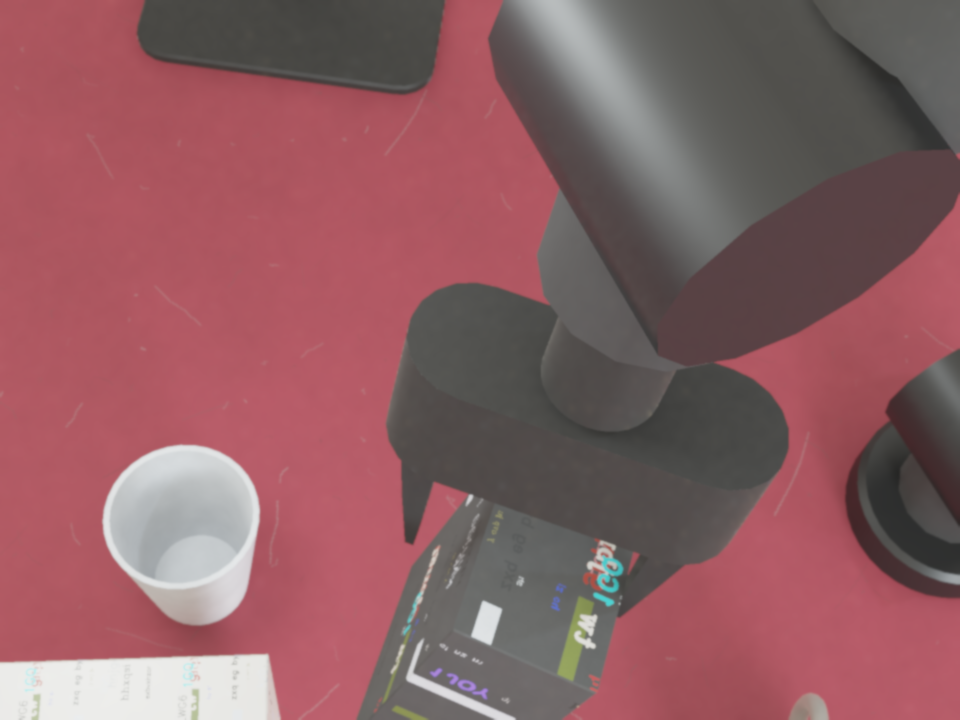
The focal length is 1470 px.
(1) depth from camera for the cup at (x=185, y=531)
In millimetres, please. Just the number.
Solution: 895
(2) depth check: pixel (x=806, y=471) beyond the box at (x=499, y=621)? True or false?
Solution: true
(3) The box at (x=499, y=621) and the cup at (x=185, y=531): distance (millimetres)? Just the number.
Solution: 366
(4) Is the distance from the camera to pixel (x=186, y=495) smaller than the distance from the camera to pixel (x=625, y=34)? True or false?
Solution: false
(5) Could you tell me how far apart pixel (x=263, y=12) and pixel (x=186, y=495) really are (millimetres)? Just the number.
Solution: 407
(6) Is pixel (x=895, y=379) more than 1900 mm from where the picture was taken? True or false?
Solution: false
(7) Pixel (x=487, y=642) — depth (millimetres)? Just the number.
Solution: 573
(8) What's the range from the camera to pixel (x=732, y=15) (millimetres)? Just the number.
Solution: 359
